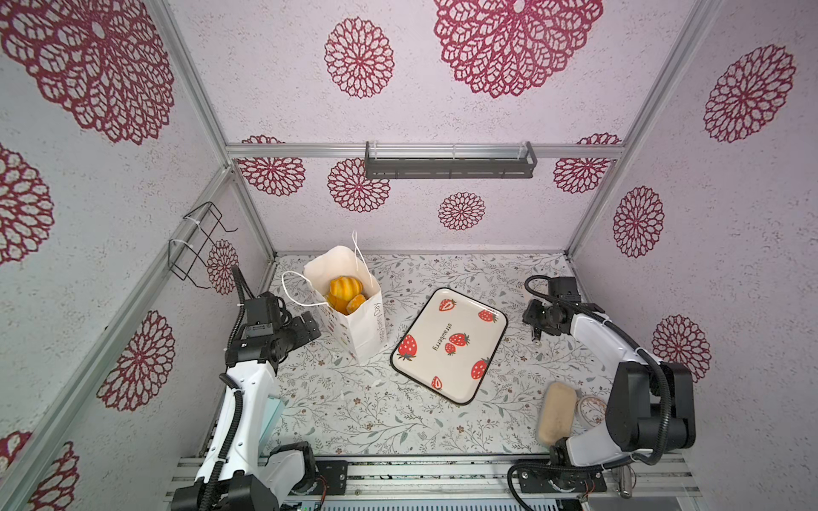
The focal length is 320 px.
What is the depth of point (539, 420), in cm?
83.4
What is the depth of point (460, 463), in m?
0.789
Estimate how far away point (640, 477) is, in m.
0.772
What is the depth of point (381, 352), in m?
0.972
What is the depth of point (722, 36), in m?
0.679
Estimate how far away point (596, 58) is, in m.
0.785
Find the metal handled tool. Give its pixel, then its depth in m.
(627, 484), 0.733 m
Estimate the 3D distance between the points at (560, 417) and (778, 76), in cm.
81.0
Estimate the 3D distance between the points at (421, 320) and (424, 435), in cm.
34.9
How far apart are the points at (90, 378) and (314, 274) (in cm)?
47.6
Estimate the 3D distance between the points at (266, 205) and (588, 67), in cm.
103.7
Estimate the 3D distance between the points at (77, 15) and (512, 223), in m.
1.178
